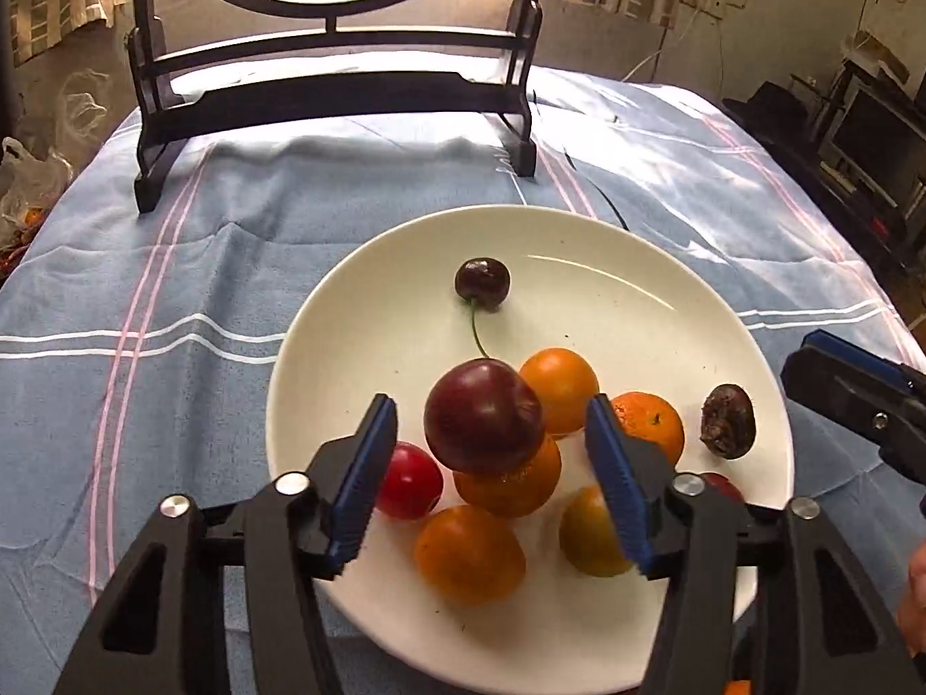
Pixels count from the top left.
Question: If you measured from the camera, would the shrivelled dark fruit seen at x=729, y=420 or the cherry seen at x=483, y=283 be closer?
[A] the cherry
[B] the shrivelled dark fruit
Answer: B

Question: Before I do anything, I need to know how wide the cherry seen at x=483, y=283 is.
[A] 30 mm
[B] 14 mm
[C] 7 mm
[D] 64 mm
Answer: A

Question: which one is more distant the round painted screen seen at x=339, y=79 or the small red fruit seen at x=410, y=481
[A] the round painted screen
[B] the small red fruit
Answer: A

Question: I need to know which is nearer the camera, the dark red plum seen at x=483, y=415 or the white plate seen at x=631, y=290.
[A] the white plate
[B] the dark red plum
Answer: B

